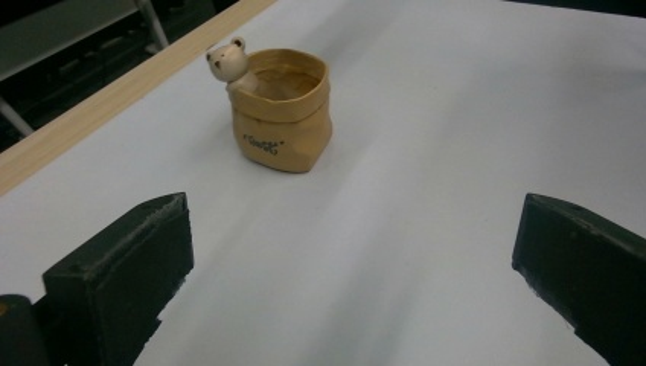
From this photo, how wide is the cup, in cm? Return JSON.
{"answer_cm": 7.3}
